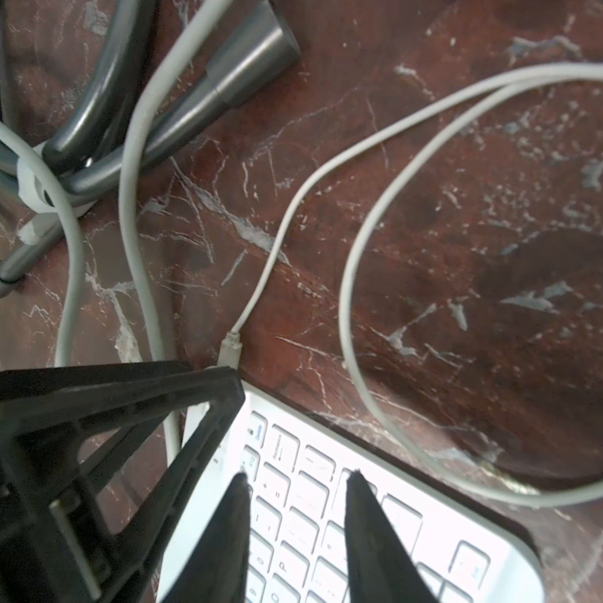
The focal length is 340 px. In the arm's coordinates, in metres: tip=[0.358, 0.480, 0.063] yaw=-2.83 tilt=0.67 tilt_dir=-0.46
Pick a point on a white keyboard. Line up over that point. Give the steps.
White keyboard: pixel (476, 564)
Going straight down, the gripper lands at: (352, 433)
Offset right in the picture ≈ 0.044 m
Offset up in the picture ≈ -0.031 m
Picture right, in the arm's axes = (cos(yaw), sin(yaw)) = (cos(-2.83), sin(-2.83)) = (-0.952, -0.307)
Picture up, in the arm's axes = (-sin(yaw), cos(yaw)) = (0.307, -0.952)
Move = offset right · picture right + offset up · picture up = 0.044 · (-0.952, -0.307) + (-0.031) · (0.307, -0.952) = (-0.051, 0.016) m
Goal = tip + move = (0.358, 0.480) + (-0.051, 0.016) = (0.307, 0.496) m
Length of the move = √((-0.051)² + 0.016²) = 0.053 m
Lined up before moving (within 0.02 m)? 0.053 ≥ 0.02, so no
